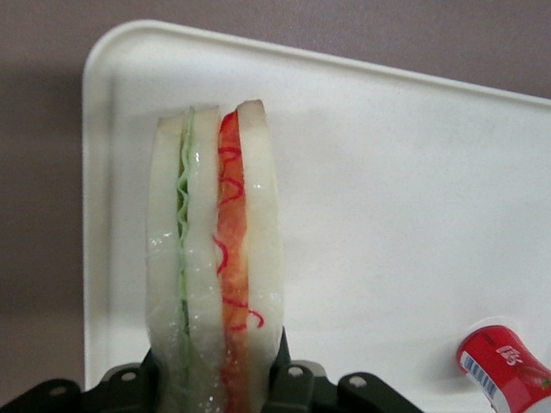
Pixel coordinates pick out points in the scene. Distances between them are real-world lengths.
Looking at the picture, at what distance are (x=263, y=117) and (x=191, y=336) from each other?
0.08 meters

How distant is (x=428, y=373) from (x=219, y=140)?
10.45 inches

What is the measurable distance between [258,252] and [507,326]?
0.26 metres

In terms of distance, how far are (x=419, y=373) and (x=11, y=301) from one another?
29.4 cm

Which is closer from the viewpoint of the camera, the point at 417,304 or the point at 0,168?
the point at 0,168

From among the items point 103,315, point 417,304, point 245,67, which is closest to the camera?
point 245,67

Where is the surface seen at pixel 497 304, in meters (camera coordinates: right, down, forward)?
(0.164, 0.073, 0.279)

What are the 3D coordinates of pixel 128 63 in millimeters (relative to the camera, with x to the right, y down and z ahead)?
(-74, -72, 189)

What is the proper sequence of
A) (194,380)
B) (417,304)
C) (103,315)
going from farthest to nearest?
(417,304), (103,315), (194,380)

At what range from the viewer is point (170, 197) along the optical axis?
12.6cm

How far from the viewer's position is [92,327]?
0.797 ft

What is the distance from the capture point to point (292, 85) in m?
0.20

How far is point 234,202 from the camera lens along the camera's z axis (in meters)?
0.12

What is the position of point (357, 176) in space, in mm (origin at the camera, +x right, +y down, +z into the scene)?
(49, -18, 228)

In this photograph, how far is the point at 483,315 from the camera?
0.28 meters

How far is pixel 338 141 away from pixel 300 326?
0.13 m

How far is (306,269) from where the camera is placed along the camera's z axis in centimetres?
24.8

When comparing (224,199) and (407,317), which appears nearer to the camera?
(224,199)

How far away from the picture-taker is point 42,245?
0.727 feet

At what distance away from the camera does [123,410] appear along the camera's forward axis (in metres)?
0.09

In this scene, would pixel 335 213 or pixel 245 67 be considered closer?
pixel 245 67

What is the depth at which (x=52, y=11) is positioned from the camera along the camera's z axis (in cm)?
17.9

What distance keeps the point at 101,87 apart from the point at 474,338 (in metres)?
0.30
